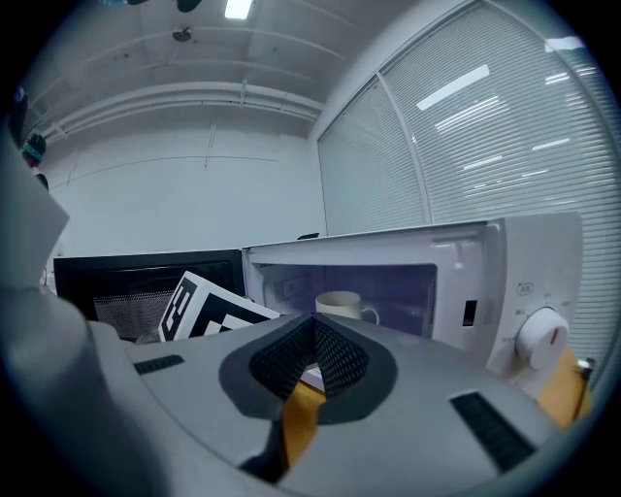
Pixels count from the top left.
Which is the more faraway one, point x=221, y=278 or point x=279, y=212?
=> Point x=279, y=212
distance point x=365, y=161 and point x=324, y=133
=> 927 mm
Hey, which is nearer the camera, point x=324, y=133 or point x=365, y=161?
=> Point x=365, y=161
From this vantage point, how far off is point x=378, y=189?
=> 1043 mm
